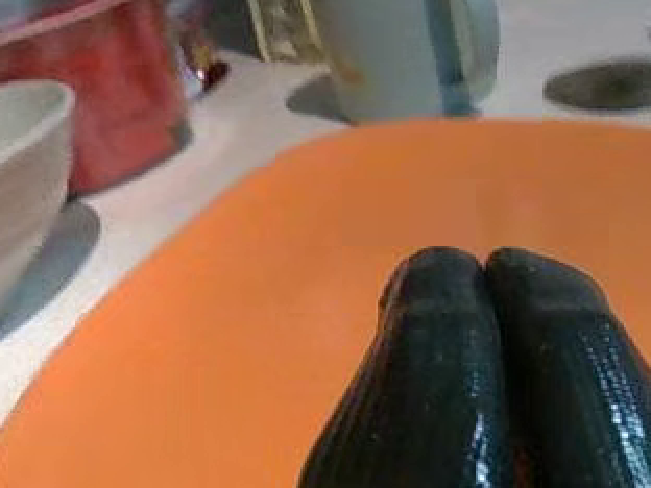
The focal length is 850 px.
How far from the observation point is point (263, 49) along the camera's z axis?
563 mm

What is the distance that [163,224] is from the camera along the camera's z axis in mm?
372

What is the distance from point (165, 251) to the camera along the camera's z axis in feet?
0.971

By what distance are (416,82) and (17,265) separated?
18.5 centimetres

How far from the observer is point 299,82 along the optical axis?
19.93 inches

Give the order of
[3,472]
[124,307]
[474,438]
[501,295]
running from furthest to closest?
[124,307], [3,472], [501,295], [474,438]

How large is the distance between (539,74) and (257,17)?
22.4 cm

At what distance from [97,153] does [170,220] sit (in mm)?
71

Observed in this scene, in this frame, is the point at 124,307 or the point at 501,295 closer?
the point at 501,295

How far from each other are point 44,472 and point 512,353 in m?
0.167

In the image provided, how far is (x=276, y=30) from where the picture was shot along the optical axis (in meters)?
0.546

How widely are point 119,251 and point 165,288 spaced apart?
8.7 cm

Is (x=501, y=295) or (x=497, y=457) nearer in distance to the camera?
(x=497, y=457)

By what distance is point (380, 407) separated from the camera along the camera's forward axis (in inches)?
2.66

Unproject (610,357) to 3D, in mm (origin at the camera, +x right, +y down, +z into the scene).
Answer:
(24, 10, 70)

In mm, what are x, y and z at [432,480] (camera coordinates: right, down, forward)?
(8, 17, 60)

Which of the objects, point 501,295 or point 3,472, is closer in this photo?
point 501,295

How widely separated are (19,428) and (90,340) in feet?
0.125

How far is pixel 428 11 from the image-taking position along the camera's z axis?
14.30 inches

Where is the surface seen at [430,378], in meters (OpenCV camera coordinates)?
(0.009, 0.011, 0.068)

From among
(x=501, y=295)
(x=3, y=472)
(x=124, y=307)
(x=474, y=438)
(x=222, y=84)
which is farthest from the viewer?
(x=222, y=84)

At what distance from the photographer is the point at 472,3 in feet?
1.172

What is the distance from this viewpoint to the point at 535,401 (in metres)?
0.069
